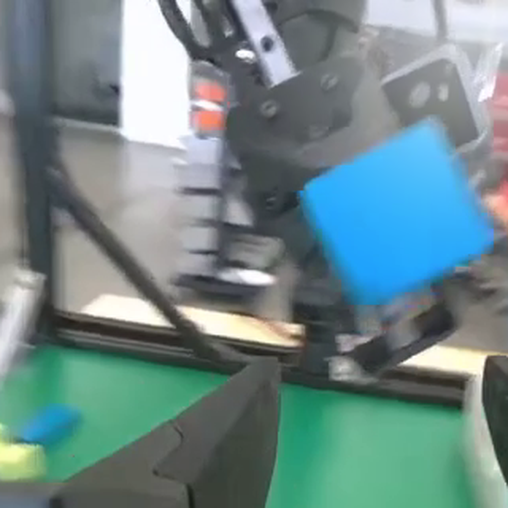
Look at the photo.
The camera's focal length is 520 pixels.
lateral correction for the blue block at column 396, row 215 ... right 0.003 meters
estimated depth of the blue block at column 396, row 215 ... 0.105 meters
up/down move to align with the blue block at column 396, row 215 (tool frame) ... up 0.033 meters
